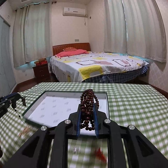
Tell me the distance from the camera to the shallow white-lined box at column 55, row 103.
Maybe 35.2 cm.
Give me the difference in range between the point at column 38, row 50 and the green checked tablecloth at column 138, row 109, the first being farther.
The point at column 38, row 50 is 169.6 cm farther back.
Distance to the point at column 127, row 40 exceeds distance to the point at column 120, row 87 by how much?
Estimated 90.8 cm.
